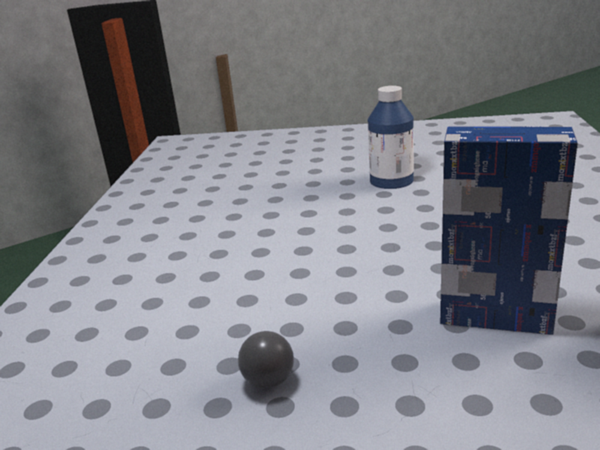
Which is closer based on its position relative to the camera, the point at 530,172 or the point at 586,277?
the point at 530,172

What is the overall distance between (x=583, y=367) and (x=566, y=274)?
0.138 metres

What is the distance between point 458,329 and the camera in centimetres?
51.0

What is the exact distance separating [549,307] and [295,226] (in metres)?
0.322

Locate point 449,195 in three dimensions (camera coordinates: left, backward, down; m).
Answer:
(-0.117, -0.461, -0.023)

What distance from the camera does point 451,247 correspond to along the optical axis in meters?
0.481

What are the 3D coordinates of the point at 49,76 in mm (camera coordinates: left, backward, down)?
(1024, -2410, -604)

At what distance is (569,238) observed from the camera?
0.634 meters

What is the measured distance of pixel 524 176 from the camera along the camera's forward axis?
1.438 ft

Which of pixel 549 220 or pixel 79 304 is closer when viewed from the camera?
pixel 549 220

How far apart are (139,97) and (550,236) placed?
2294mm

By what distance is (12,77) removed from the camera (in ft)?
7.672

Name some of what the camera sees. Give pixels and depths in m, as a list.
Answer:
- bottle [391, 141]: 0.761 m
- box [505, 225]: 0.460 m
- ball [265, 359]: 0.440 m

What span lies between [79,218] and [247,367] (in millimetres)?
2431

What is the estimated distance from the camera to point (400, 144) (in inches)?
30.09

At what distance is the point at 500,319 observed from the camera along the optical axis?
1.635 ft

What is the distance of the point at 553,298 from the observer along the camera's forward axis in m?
0.476

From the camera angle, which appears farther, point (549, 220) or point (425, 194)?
point (425, 194)
